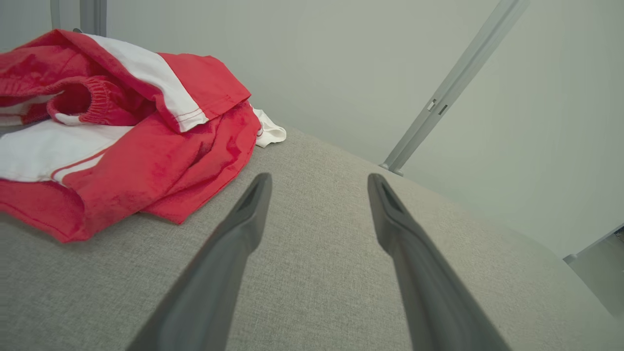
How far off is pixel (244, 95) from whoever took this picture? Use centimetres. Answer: Approx. 34.7 cm.
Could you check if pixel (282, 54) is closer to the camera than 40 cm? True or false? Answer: False.
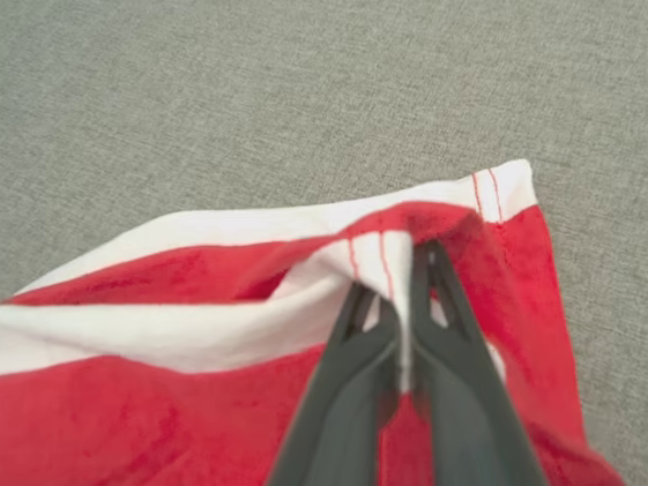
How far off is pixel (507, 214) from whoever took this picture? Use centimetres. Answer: Approx. 16.4 cm.
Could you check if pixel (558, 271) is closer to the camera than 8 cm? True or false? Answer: False.
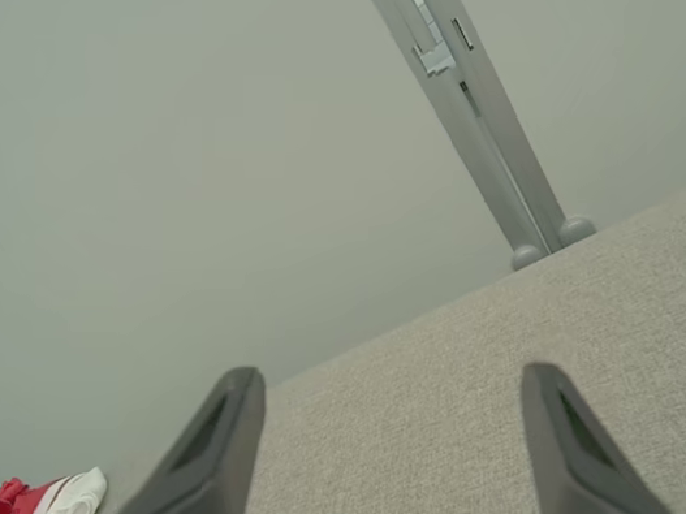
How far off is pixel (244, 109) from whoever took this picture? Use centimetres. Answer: Approx. 77.0 cm.
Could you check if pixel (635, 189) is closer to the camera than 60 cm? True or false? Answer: False.
